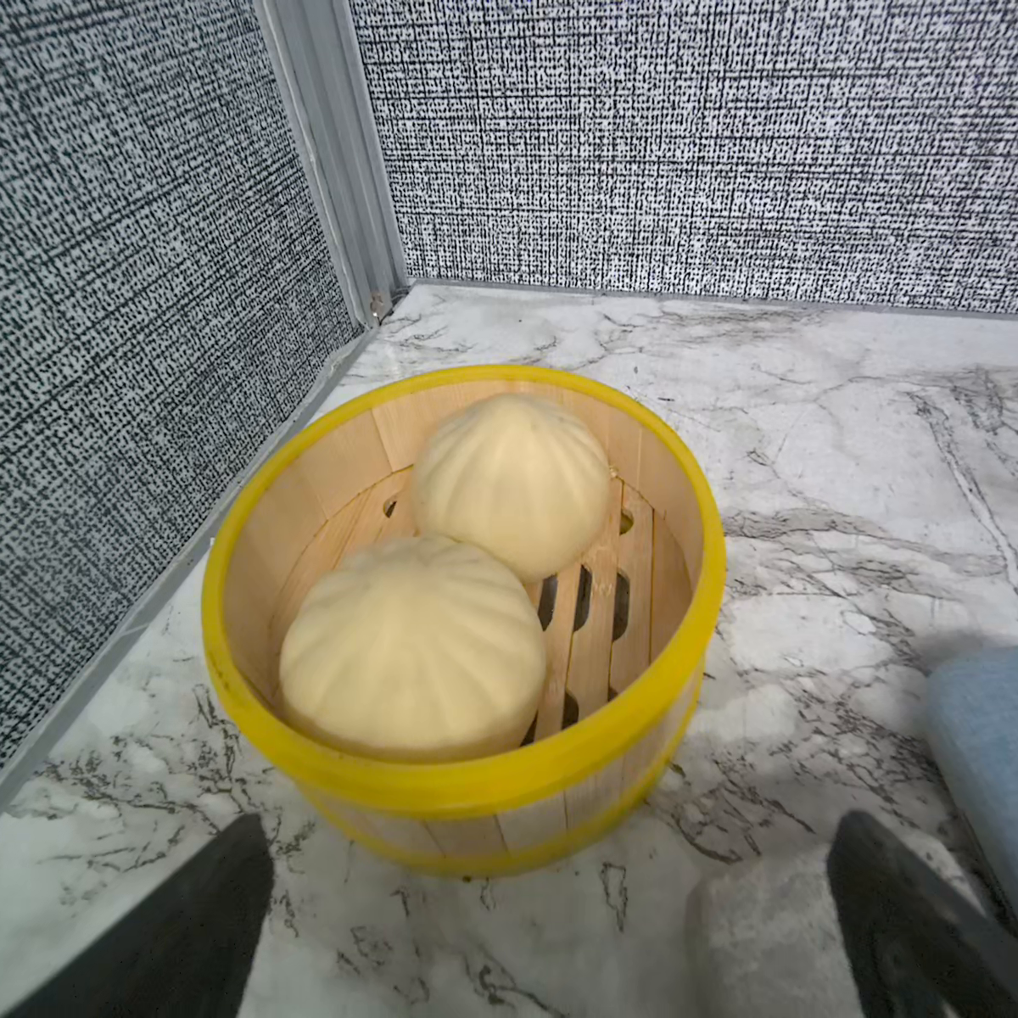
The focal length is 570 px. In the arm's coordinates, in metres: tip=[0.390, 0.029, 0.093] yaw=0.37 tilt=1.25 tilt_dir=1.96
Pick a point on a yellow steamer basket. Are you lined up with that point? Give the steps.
Yellow steamer basket: at (461, 785)
Going straight down, the gripper lands at: (549, 946)
Gap right in the picture ≈ -0.018 m
Gap up in the picture ≈ 0.018 m
Picture right, in the arm's axes = (cos(yaw), sin(yaw)) = (cos(0.37), sin(0.37)) = (0.932, 0.362)
Picture up, in the arm's axes = (-sin(yaw), cos(yaw)) = (-0.362, 0.932)
Move = gap right * picture right + gap up * picture up = -0.018 * (0.932, 0.362) + 0.018 * (-0.362, 0.932) = (-0.023, 0.010) m
Target = tip + move = (0.390, 0.029) + (-0.023, 0.010) = (0.367, 0.039) m
Length of the move = sqrt((-0.023)^2 + 0.010^2) = 0.025 m
Lined up (within 0.02 m)? 0.025 >= 0.02, so no
